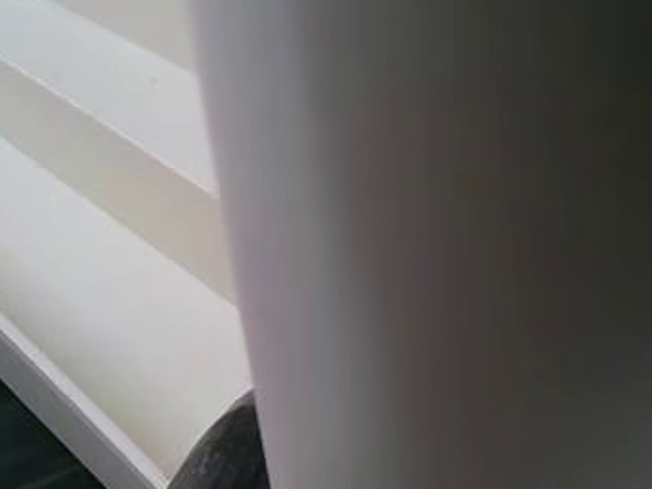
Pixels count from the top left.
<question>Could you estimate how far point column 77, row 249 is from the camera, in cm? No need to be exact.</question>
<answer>17 cm</answer>
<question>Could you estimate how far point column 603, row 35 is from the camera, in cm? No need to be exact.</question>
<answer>4 cm</answer>
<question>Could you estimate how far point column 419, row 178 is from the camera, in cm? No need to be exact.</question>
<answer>5 cm</answer>
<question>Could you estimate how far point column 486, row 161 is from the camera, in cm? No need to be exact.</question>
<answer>5 cm</answer>
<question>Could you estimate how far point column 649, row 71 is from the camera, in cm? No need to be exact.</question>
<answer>4 cm</answer>
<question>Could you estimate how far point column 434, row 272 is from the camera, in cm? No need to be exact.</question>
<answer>5 cm</answer>
